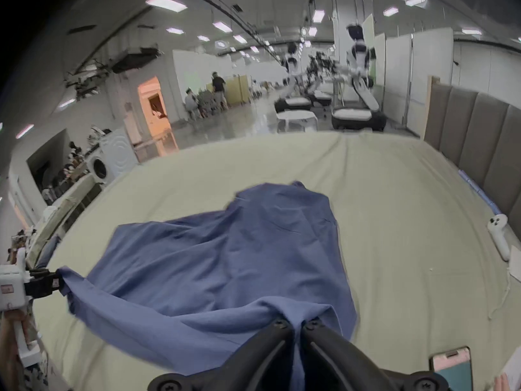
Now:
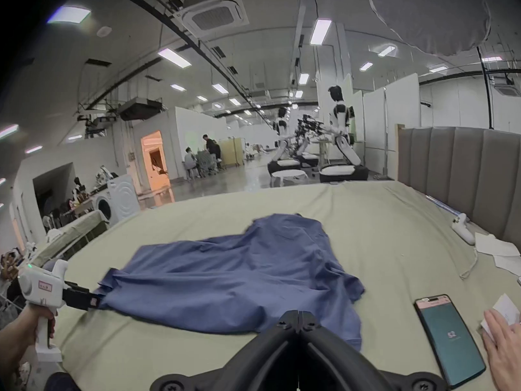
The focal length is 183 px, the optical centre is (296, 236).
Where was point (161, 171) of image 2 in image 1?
[161, 116]
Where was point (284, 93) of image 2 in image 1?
[296, 30]
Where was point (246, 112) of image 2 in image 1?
[253, 49]
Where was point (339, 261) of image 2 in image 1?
[346, 271]
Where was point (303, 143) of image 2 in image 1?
[315, 82]
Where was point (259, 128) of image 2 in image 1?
[267, 65]
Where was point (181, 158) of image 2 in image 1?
[182, 100]
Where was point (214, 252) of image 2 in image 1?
[187, 242]
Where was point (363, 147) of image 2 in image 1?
[382, 92]
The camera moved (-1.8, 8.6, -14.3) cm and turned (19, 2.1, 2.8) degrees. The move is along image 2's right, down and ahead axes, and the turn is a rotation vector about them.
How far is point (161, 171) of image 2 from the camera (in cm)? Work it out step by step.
Same point in image 1: (161, 116)
Lens distortion: too large to triangulate
Depth ≈ 613.7 cm
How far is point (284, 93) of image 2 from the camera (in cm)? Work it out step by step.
Same point in image 1: (296, 30)
Lens distortion: too large to triangulate
Depth ≈ 657.5 cm
